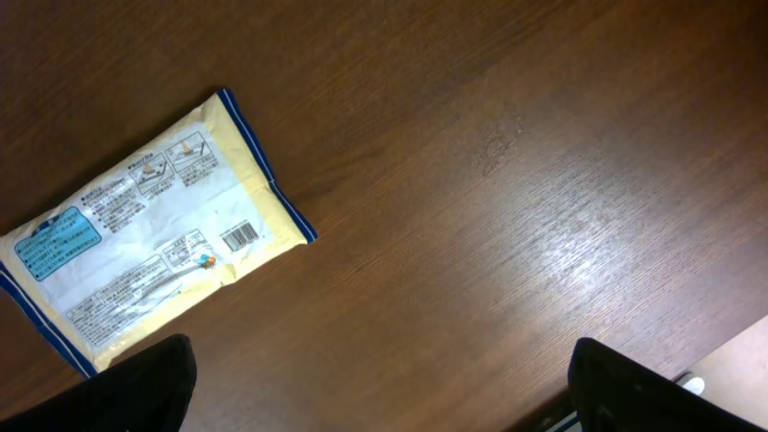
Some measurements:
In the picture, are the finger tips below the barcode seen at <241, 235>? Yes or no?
Yes.
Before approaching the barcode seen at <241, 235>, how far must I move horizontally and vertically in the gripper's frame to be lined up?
11.2 centimeters to the left and 7.2 centimeters down.
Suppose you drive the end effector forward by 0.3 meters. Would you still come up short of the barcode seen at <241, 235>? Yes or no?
No.
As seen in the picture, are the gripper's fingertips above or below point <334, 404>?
Above.
